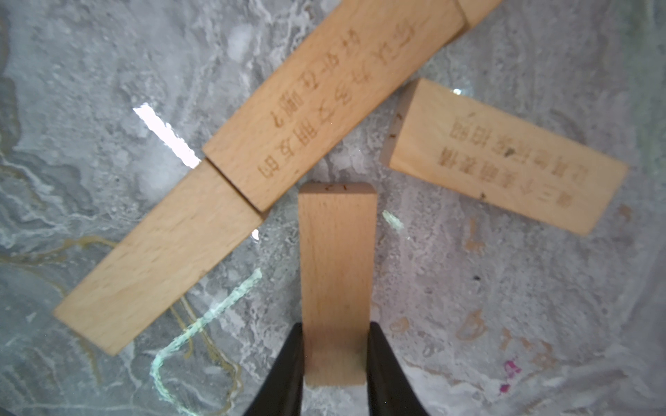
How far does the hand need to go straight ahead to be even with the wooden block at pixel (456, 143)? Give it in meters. For the fingertips to be even with the wooden block at pixel (456, 143), the arm must advance 0.007 m.
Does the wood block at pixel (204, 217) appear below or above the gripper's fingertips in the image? The wood block at pixel (204, 217) appears above the gripper's fingertips in the image.
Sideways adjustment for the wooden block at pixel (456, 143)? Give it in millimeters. The lateral move that lines the hand up with the wooden block at pixel (456, 143) is 36 mm to the right.
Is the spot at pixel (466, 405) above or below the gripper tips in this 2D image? The spot at pixel (466, 405) appears below the gripper tips in the 2D image.
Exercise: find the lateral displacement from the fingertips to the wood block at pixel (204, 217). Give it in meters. The left/right gap between the gripper fingers and the wood block at pixel (204, 217) measures 0.040 m to the left.
